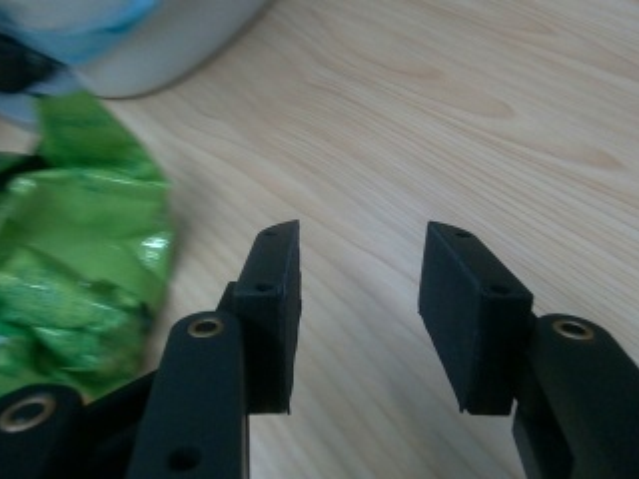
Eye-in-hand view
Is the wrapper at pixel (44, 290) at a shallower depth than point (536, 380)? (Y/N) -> N
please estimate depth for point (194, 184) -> About 20.0 cm.
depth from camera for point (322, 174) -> Depth: 19.4 cm.
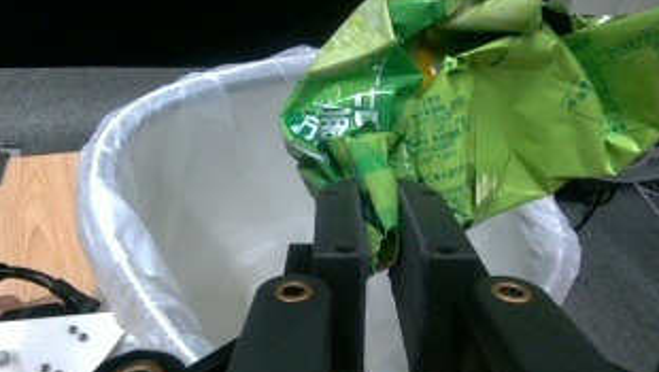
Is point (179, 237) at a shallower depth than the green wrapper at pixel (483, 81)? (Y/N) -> N
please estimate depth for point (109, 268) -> About 16.1 cm.
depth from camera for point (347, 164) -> Depth: 12.0 cm.
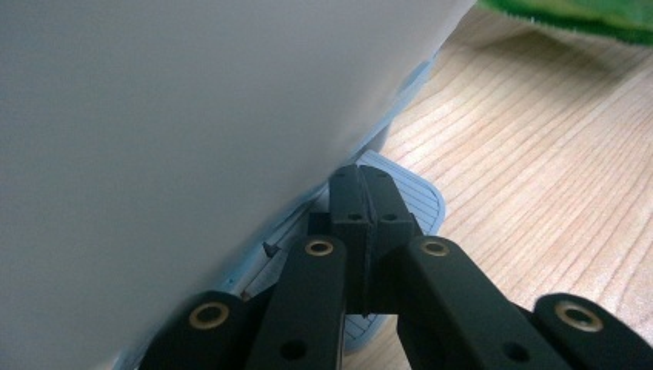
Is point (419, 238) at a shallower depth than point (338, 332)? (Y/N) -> N
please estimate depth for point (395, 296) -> About 7.7 cm.
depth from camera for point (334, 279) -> Depth: 6.0 cm.
